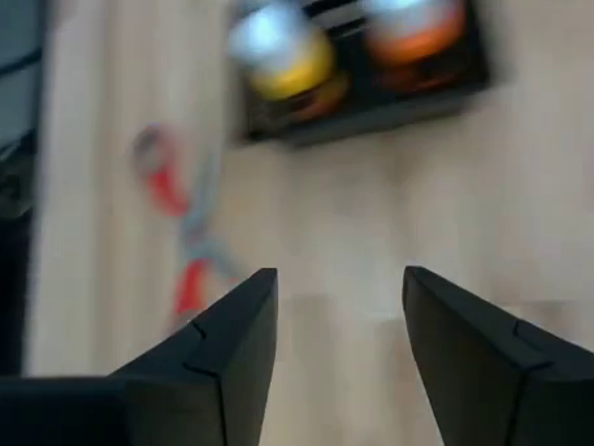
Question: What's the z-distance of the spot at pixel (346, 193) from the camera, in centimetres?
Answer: 28.4 cm

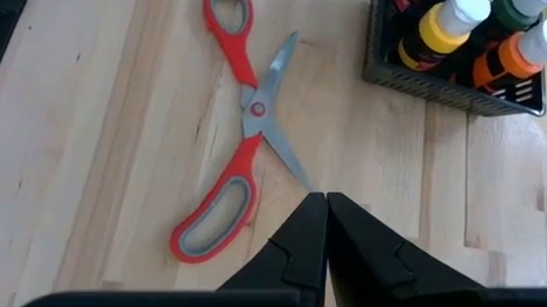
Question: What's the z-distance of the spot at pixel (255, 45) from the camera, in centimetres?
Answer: 30.5 cm

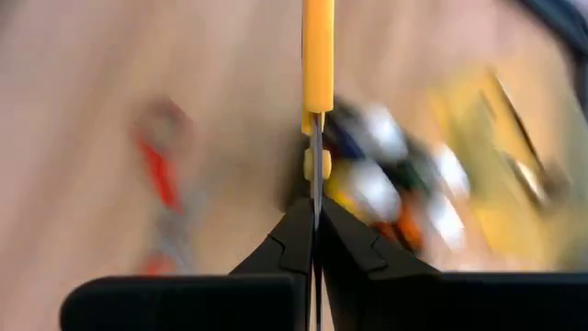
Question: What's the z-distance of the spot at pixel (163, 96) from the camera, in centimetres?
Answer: 25.3 cm

